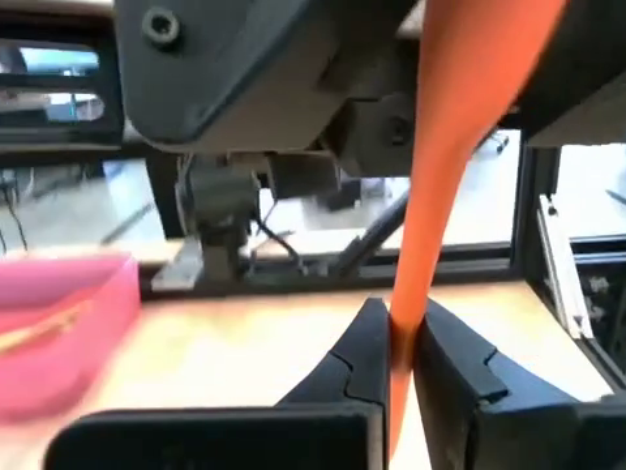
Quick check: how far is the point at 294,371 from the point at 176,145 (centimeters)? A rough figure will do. 34 centimeters
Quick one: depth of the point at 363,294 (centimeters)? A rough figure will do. 49 centimeters
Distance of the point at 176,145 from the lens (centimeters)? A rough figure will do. 7 centimeters
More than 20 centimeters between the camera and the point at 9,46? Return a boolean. false
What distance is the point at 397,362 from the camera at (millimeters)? 93 millimeters
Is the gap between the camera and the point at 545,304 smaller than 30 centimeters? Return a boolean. false
